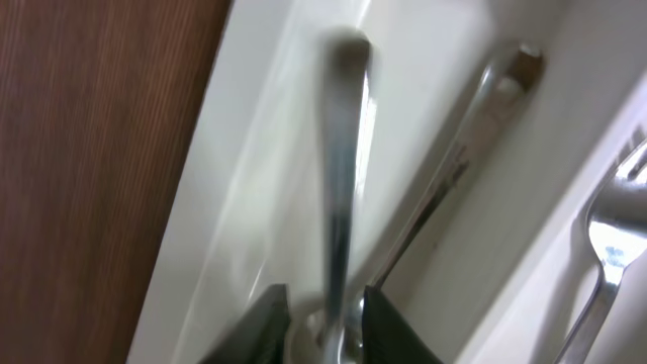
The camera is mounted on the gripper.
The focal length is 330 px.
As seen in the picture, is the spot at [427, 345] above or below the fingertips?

below

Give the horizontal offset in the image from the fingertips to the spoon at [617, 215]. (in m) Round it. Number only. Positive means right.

0.12

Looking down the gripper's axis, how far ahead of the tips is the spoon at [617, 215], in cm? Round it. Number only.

4

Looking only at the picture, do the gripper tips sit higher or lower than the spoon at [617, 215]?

lower

